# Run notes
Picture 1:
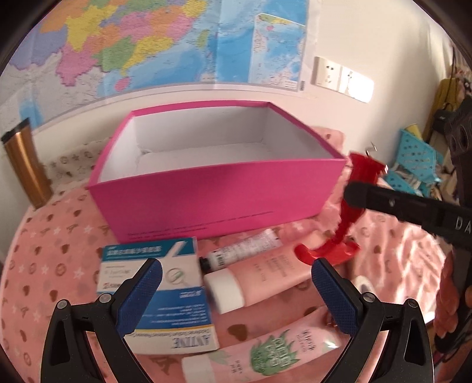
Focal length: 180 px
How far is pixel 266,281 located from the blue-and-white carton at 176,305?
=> 86 mm.
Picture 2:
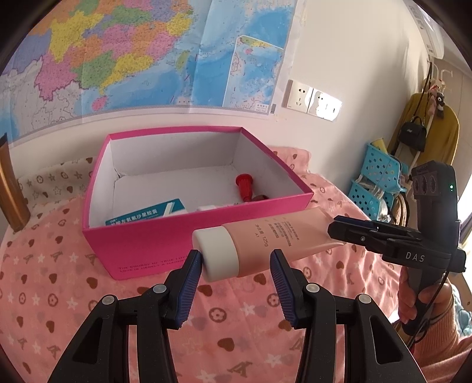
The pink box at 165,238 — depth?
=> 177 mm.
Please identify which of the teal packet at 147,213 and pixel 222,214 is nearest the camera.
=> Pixel 222,214.
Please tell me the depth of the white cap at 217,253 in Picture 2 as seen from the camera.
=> 116 mm.
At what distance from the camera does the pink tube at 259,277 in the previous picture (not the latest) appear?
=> 161 mm.
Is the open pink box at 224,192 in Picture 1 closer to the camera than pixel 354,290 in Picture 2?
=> Yes.
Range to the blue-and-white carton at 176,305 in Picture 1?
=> 137 mm.
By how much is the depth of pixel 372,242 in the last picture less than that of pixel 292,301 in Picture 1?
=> 39 mm.
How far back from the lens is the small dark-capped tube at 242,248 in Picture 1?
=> 199 mm.
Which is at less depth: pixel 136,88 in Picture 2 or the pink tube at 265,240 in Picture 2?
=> The pink tube at 265,240 in Picture 2.
